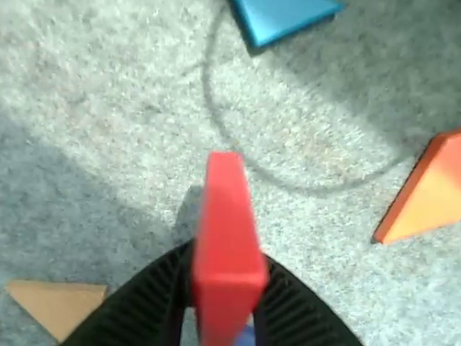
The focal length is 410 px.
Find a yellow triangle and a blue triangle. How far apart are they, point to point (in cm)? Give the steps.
Yellow triangle: pixel (60, 306), depth ≈ 15.1 cm
Blue triangle: pixel (275, 6), depth ≈ 14.4 cm
Gap across the image ≈ 13.2 cm
Depth gap = 15.1 - 14.4 = 0.7 cm
Distance = sqrt(gap across the image^2 + depth gap^2) = sqrt(13.2^2 + 0.7^2) = 13.2 cm
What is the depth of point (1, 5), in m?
0.140
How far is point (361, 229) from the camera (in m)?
0.174
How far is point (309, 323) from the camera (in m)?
0.094
